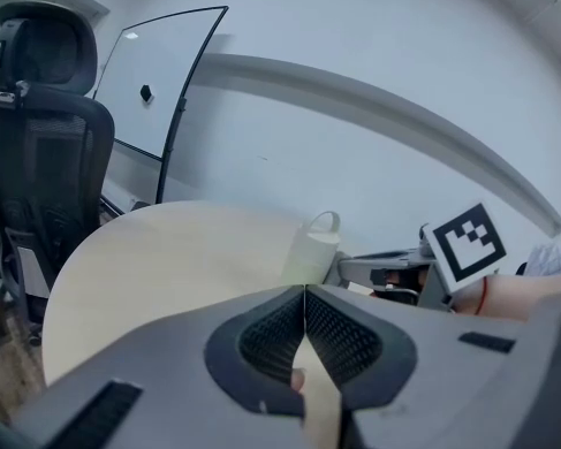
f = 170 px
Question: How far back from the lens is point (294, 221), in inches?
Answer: 32.6 inches.

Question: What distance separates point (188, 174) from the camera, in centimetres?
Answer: 106.7 centimetres.

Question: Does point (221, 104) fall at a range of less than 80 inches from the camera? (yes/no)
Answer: Yes.

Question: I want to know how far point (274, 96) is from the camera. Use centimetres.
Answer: 79.4 centimetres.

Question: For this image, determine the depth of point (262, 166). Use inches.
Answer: 36.1 inches.

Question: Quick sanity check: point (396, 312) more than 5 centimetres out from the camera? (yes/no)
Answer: Yes.

